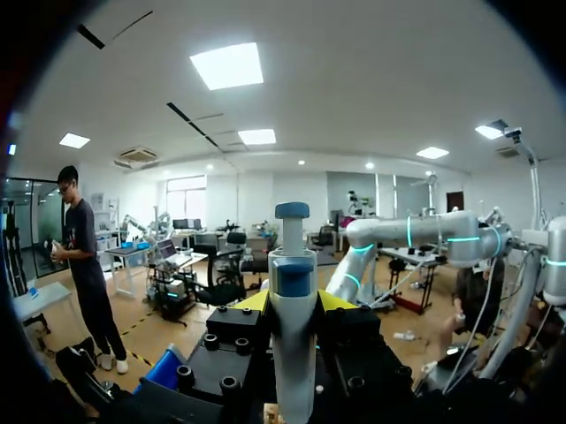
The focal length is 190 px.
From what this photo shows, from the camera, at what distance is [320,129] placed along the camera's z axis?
282.9 cm

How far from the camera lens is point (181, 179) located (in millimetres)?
5306

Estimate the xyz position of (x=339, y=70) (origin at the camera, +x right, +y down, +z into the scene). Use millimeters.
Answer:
(454, -1464, 1339)

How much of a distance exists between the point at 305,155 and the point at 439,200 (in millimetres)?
5365

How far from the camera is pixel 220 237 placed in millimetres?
4705

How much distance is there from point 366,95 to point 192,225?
5557 mm

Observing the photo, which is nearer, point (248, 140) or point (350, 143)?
point (248, 140)

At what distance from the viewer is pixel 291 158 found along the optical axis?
4177 millimetres

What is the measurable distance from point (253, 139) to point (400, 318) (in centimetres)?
358.2

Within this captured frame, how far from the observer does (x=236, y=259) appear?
75.57 inches

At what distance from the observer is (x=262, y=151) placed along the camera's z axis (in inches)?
146.70

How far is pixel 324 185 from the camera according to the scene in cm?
544.1

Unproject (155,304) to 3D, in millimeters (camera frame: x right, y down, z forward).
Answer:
(-2012, 1223, 2018)

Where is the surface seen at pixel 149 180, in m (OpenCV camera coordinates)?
(-4.488, -1.285, 4.585)

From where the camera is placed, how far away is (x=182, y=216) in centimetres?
530.6

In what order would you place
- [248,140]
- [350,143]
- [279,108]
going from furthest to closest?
[350,143] > [248,140] > [279,108]

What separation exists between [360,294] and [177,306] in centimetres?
263.7

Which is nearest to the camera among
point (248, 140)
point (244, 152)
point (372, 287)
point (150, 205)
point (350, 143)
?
point (372, 287)

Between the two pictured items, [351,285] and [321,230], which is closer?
[351,285]

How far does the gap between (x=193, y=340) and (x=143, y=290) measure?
177.8cm

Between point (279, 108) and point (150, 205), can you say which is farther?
point (150, 205)

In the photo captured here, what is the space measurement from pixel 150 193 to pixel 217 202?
7.732 ft

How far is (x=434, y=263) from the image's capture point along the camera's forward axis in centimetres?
167.1
